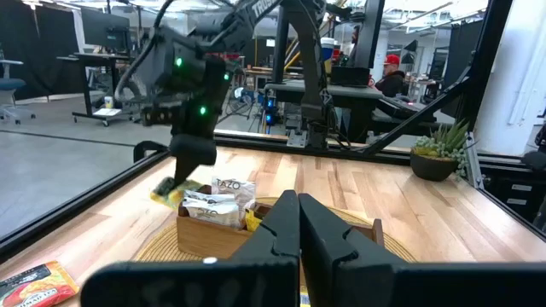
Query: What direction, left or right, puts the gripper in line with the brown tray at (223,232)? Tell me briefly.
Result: My answer: left.
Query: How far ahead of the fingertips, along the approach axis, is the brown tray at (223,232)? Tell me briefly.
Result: 8.9 inches from the fingertips.
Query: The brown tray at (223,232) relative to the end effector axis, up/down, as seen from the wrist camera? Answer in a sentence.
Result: The brown tray at (223,232) is 6.9 inches down.
